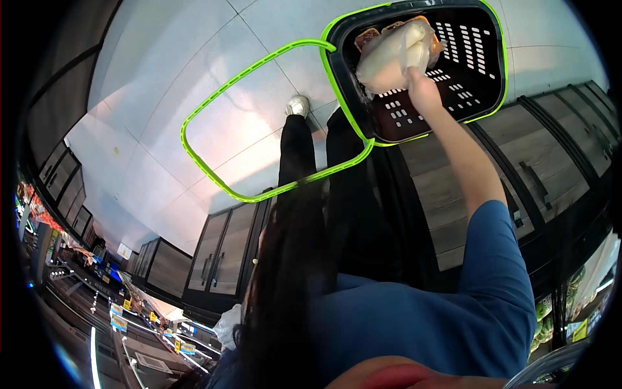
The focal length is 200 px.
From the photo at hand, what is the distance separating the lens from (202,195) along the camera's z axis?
150.6 centimetres

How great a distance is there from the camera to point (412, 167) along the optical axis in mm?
827

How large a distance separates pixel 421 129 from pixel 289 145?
56.3cm

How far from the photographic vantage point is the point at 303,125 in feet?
2.949

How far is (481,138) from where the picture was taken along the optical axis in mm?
682

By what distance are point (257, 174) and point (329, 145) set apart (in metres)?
0.580

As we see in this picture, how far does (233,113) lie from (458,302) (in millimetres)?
1093

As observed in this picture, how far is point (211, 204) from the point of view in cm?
156.6

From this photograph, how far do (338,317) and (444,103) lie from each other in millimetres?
664

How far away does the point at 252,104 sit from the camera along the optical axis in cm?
87.1

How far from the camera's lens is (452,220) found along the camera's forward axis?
570mm

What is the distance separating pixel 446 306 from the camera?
0.481ft

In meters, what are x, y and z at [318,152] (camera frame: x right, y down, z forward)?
(-0.010, -0.168, 0.909)

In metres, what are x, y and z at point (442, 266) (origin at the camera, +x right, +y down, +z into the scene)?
(0.382, 0.244, 0.507)

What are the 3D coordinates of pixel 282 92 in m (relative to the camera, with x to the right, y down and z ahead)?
(-0.176, -0.442, 0.827)

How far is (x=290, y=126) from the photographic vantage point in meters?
0.886
